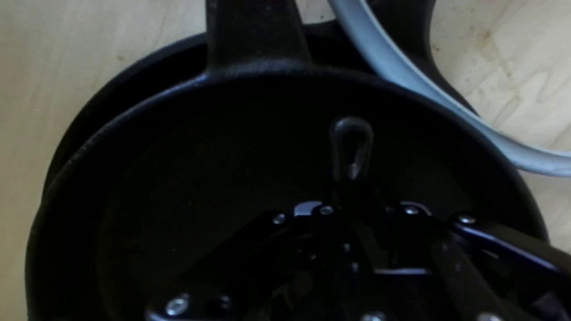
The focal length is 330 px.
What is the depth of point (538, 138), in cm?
18.7
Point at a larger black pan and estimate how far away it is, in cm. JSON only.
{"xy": [208, 156], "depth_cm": 17.0}
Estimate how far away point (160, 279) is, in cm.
19.4
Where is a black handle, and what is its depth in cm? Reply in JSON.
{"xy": [254, 32], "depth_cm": 12.3}
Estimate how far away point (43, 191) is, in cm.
17.5
